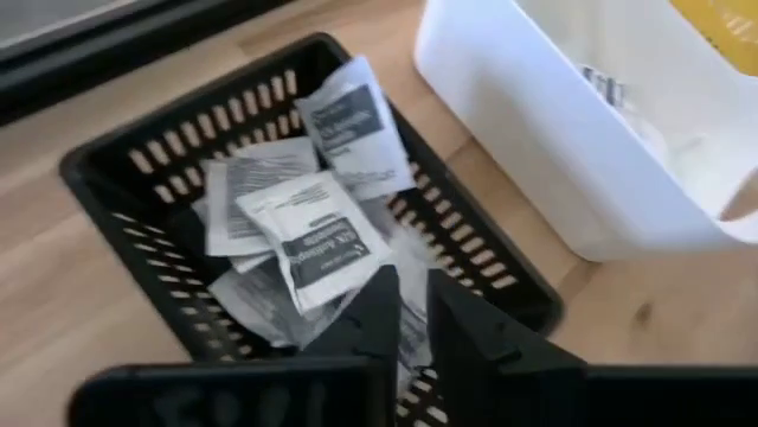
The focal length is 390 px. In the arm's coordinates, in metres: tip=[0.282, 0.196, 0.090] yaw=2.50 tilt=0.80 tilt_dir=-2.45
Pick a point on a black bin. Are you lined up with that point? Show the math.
Black bin: pixel (130, 160)
Going straight down, the gripper lands at: (363, 325)
Error right in the picture ≈ -0.096 m
Error up in the picture ≈ 0.047 m
Picture right, in the arm's axes = (cos(yaw), sin(yaw)) = (cos(2.50), sin(2.50)) = (-0.801, 0.598)
Picture up, in the arm's axes = (-sin(yaw), cos(yaw)) = (-0.598, -0.801)
Move = error right · picture right + error up · picture up = -0.096 · (-0.801, 0.598) + 0.047 · (-0.598, -0.801) = (0.049, -0.095) m
New position = tip + move = (0.282, 0.196) + (0.049, -0.095) = (0.331, 0.101) m
Distance to move = √(0.049² + (-0.095)²) = 0.107 m
Lined up (within 0.02 m)? 0.107 ≥ 0.02, so no
